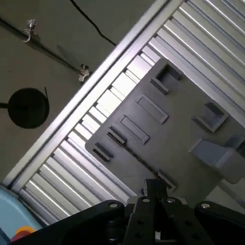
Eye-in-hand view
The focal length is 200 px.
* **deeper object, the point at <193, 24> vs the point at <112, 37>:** The point at <112, 37>
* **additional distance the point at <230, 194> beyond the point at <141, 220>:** 242 mm
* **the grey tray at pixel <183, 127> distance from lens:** 335 mm
